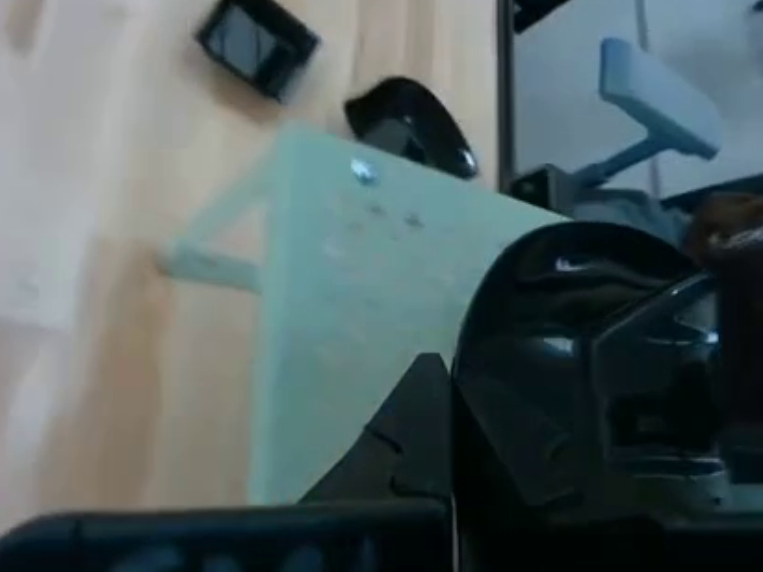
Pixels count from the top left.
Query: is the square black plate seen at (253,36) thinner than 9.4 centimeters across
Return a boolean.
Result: true
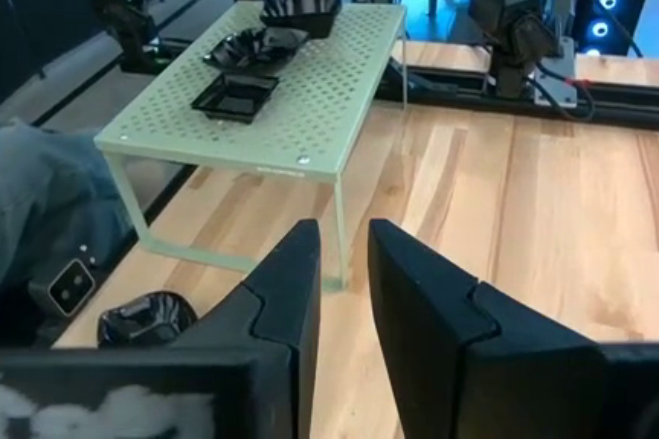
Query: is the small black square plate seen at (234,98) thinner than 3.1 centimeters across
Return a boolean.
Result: false
